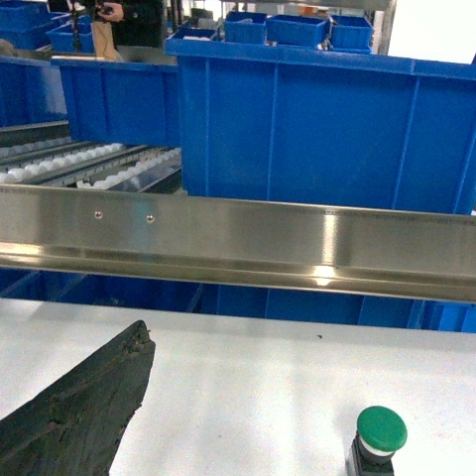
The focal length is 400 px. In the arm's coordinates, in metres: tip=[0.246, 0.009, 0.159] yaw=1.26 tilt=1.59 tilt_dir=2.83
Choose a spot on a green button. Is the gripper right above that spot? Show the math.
Green button: at (381, 430)
Going straight down, the gripper lands: below the picture
Gap right in the picture ~ 0.071 m
Gap up in the picture ~ 0.113 m
Picture right, in the arm's axes = (cos(yaw), sin(yaw)) = (cos(1.26), sin(1.26)) = (0.306, 0.952)
Picture up, in the arm's axes = (-sin(yaw), cos(yaw)) = (-0.952, 0.306)
Move = gap right * picture right + gap up * picture up = 0.071 * (0.306, 0.952) + 0.113 * (-0.952, 0.306) = (-0.086, 0.102) m
Target = tip + move = (0.246, 0.009) + (-0.086, 0.102) = (0.160, 0.111) m
Length of the move = sqrt((-0.086)**2 + 0.102**2) = 0.133 m
Lined up (within 0.02 m)? 0.133 >= 0.02, so no
